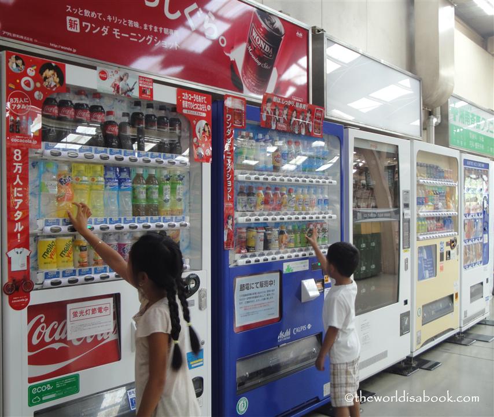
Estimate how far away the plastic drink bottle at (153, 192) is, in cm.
244.5
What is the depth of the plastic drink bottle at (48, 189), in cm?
204.7
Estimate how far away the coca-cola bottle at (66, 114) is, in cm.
211.9
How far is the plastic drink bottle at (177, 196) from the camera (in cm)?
252.1
